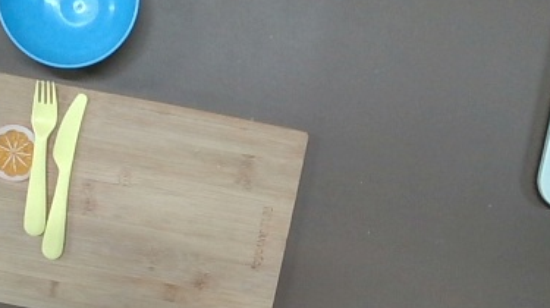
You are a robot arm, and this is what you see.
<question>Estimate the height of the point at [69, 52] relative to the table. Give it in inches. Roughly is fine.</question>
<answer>Its height is 1 inch.</answer>
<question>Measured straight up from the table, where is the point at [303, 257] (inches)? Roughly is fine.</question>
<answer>It's 0 inches up.</answer>
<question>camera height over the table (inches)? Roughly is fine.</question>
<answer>The camera is at 24 inches.</answer>
